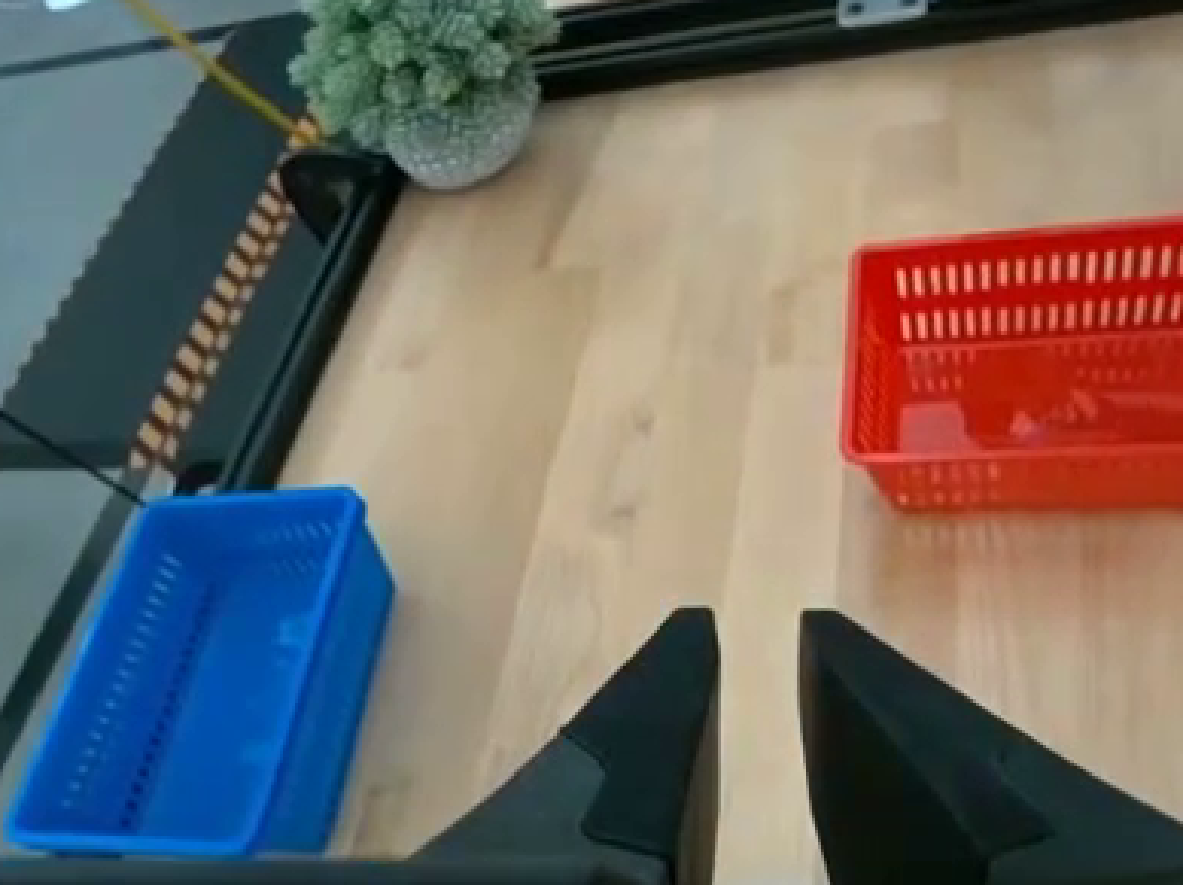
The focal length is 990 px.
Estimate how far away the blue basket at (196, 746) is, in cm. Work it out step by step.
Real size ≈ 11.8 cm
Opposite edges: (87, 641), (360, 713)
Size in the image = sqrt((360 - 87)^2 + (713 - 641)^2) = 282 px
Depth = focal length * real size / size in the image = 990 * 11.8 / 282 = 41.4 cm
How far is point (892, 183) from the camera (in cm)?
51.7
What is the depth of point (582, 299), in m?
0.53
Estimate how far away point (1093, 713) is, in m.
0.35
